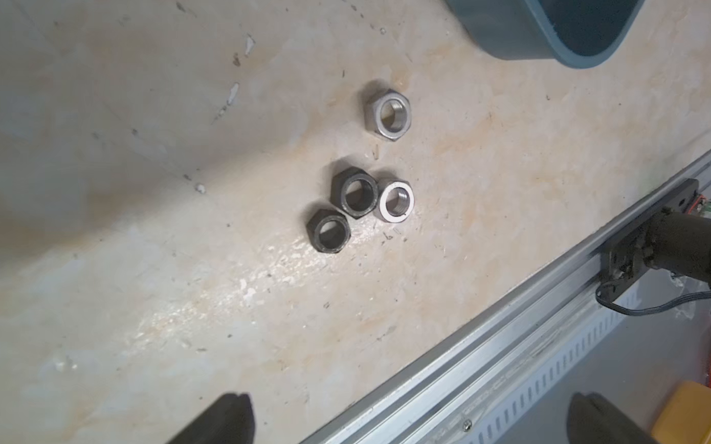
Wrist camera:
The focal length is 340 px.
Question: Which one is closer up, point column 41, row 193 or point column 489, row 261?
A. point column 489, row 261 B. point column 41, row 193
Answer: B

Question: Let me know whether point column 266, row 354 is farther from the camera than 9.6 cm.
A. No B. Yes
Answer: B

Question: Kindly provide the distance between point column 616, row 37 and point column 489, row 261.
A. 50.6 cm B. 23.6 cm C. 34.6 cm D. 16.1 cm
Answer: D

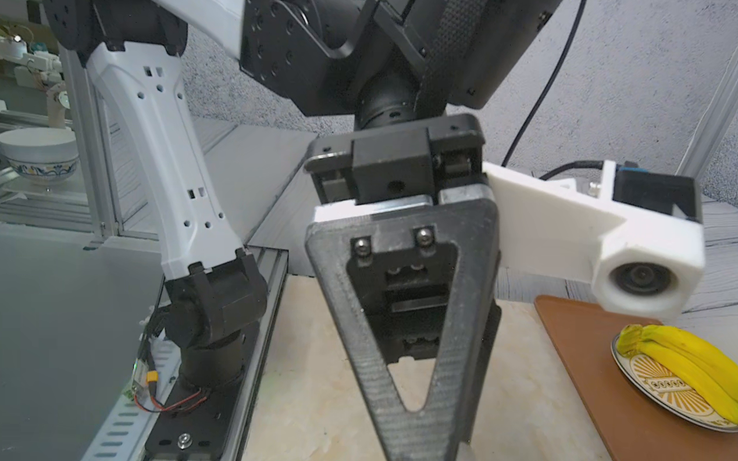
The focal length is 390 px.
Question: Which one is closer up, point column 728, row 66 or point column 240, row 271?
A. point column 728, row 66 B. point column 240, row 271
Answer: B

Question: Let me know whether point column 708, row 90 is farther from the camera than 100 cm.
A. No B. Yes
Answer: A

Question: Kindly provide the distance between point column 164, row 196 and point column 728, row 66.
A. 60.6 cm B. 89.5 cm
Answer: B

